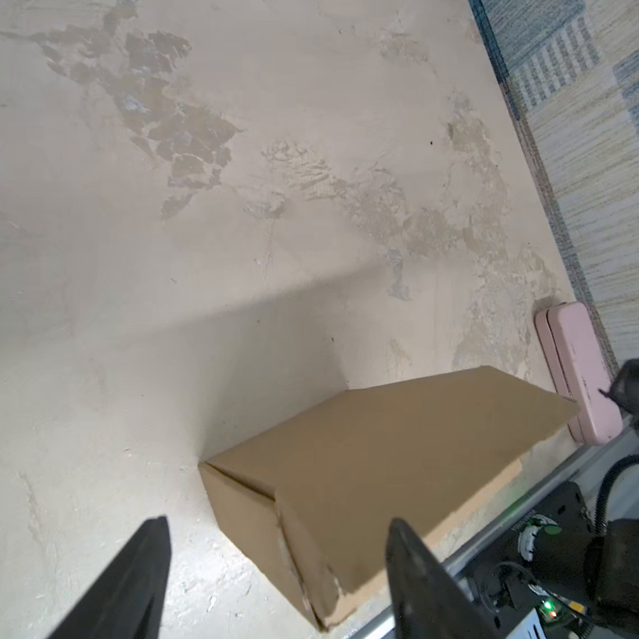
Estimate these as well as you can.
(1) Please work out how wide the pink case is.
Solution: I'd say 71 mm.
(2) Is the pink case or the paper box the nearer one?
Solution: It looks like the paper box is nearer.
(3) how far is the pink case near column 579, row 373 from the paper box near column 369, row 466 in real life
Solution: I get 418 mm.
